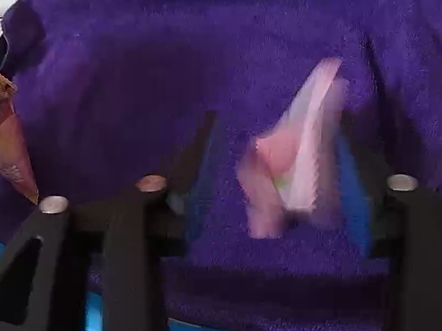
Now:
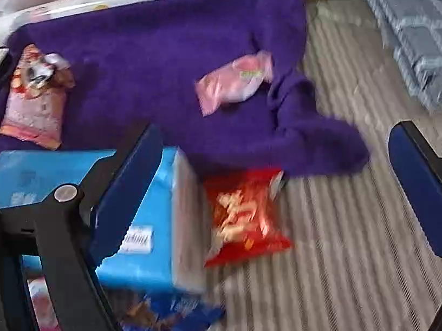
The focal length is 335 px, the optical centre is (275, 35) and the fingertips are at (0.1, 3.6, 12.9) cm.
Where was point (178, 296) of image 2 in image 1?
out of view
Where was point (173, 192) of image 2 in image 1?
out of view
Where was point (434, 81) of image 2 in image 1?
out of view
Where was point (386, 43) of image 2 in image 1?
out of view
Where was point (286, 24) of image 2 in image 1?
[426, 28]
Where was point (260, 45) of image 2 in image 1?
[382, 58]
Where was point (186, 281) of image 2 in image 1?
out of view
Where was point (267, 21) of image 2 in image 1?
[394, 19]
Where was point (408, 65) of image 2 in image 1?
out of view
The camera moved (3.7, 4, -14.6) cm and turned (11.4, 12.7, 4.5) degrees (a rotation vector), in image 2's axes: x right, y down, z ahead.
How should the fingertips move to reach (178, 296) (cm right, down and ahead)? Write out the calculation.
In image 1: out of view, so can't triangulate
Depth ≈ 14.5 cm
Right of the camera ≈ -5.6 cm
Down from the camera ≈ 15.3 cm
From the fingertips = (right, down, depth) − fingertips = (-5.6, 15.3, 14.5) − (0.1, 3.6, 12.9) = (-5.7, 11.7, 1.6) cm
Would the fingertips close on that exact spot? no
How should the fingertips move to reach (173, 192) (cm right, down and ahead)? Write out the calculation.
In image 1: out of view, so can't triangulate
Depth ≈ 16.3 cm
Right of the camera ≈ -5.6 cm
Down from the camera ≈ 8.6 cm
From the fingertips = (right, down, depth) − fingertips = (-5.6, 8.6, 16.3) − (0.1, 3.6, 12.9) = (-5.7, 5.0, 3.4) cm
Would the fingertips close on that exact spot? no
